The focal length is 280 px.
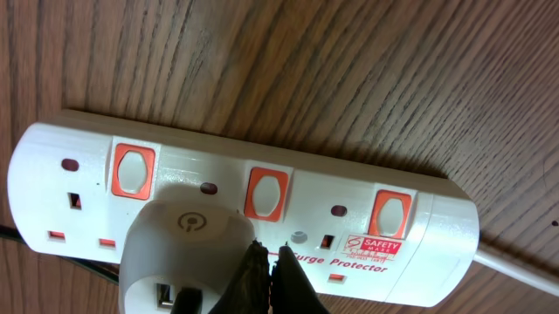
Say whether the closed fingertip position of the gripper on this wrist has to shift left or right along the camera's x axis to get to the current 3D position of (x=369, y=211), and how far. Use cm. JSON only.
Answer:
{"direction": "right", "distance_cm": 4.0}

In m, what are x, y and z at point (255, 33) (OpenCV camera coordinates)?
(-0.009, -0.048, 0.112)

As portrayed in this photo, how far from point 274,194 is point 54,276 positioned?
6.37 inches

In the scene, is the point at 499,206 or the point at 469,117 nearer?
the point at 469,117

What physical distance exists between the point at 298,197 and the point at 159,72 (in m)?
0.079

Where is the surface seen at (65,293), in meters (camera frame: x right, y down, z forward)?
(-0.138, 0.090, 0.183)

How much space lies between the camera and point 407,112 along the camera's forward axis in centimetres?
12.6

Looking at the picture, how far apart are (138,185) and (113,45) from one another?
5.8 cm

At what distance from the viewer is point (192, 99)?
0.124 meters

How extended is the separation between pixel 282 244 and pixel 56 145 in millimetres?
101

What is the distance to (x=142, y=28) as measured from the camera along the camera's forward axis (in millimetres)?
112

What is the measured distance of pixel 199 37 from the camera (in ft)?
0.370

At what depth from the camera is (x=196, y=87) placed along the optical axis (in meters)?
0.122

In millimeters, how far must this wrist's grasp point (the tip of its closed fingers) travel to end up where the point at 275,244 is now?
33

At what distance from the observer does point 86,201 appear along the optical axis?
0.118 metres

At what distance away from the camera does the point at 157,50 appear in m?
0.115

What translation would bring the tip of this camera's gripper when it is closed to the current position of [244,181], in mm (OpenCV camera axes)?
(-13, -24, 23)

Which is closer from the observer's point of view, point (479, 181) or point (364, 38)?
point (364, 38)

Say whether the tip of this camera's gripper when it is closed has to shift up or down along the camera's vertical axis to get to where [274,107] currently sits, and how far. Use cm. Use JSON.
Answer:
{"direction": "up", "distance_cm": 5.6}

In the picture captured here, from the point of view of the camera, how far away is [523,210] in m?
0.151

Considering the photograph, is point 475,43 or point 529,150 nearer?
point 475,43

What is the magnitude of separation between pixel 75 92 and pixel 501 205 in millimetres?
217

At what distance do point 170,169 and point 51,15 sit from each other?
76 mm

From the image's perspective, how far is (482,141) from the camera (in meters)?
0.133

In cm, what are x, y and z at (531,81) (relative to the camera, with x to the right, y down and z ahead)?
(10.9, -3.2, 12.0)
